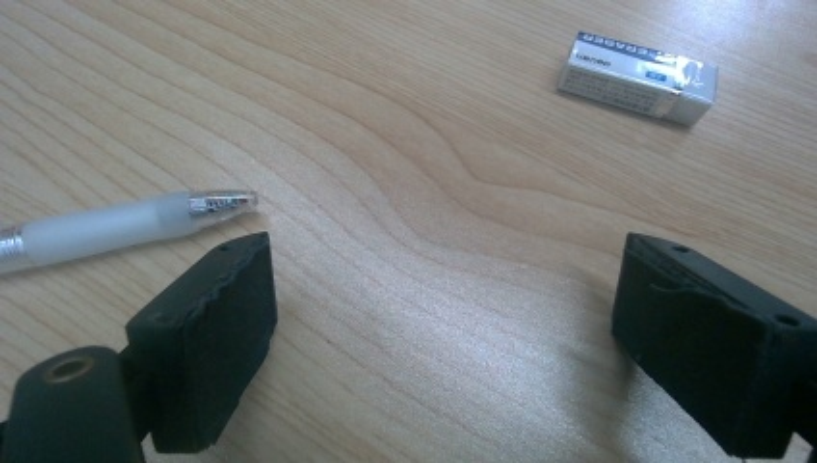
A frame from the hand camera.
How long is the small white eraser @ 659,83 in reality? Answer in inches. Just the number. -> 1.7
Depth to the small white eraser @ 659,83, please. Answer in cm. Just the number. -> 12.4
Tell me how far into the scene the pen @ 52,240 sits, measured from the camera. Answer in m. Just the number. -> 0.102
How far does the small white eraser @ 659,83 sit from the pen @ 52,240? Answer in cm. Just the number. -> 17.0
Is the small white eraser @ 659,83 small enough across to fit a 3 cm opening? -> yes
